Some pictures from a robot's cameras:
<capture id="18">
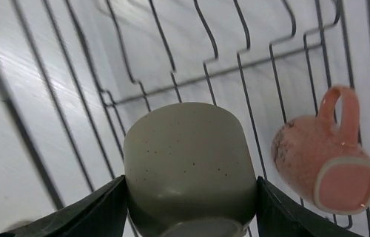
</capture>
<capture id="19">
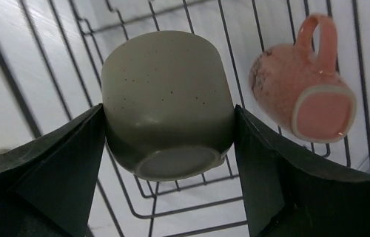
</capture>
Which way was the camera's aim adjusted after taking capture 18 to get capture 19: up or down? Down
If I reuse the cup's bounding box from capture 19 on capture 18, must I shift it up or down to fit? Down
